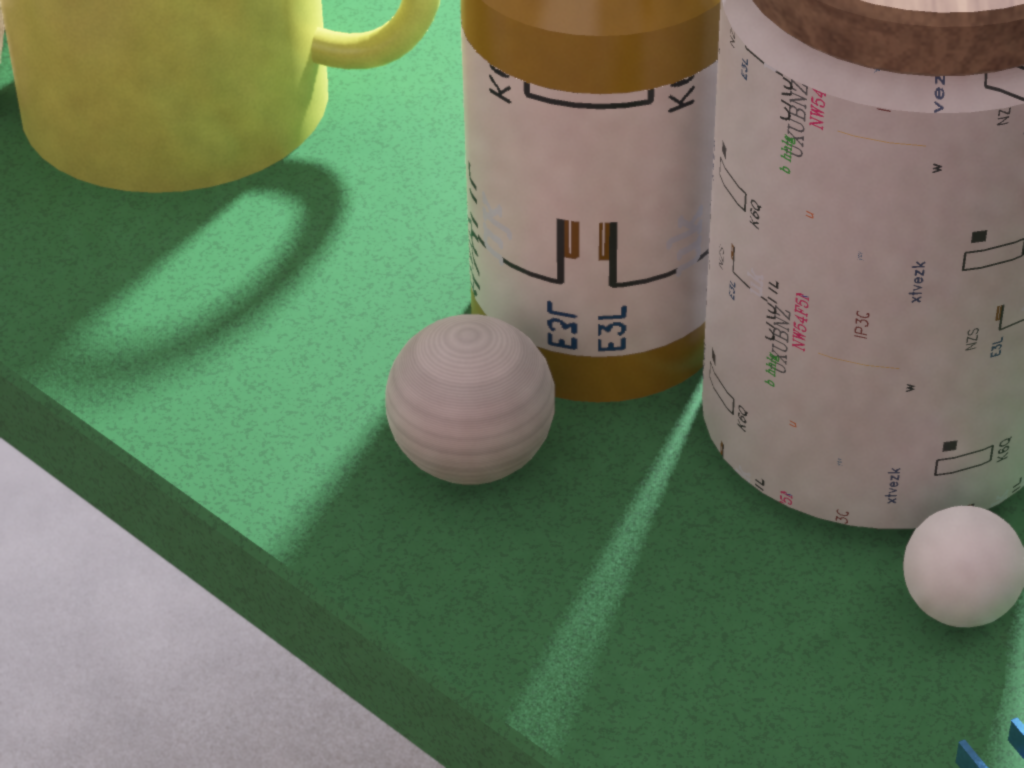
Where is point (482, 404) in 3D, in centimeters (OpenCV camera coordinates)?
(-0.7, 0.5, 56.1)

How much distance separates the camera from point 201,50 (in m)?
0.65

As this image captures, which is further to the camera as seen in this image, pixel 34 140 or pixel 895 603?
pixel 34 140

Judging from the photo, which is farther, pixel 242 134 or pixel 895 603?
pixel 242 134

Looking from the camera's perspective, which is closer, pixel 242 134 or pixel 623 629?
pixel 623 629

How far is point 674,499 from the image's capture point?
583 mm

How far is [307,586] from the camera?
0.56 m

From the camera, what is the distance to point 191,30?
64.2 cm

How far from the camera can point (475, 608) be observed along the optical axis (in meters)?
0.56

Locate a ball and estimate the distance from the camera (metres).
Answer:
[964, 566], 0.533 metres

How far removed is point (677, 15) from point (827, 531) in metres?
0.12

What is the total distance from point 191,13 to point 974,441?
0.23m

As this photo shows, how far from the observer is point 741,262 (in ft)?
1.78

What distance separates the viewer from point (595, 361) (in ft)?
1.97

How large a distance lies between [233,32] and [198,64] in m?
0.01

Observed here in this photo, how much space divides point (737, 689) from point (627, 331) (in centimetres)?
9.9

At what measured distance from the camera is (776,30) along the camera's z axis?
0.50 meters

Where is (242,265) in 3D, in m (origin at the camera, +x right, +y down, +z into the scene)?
(-0.071, -0.031, 0.650)
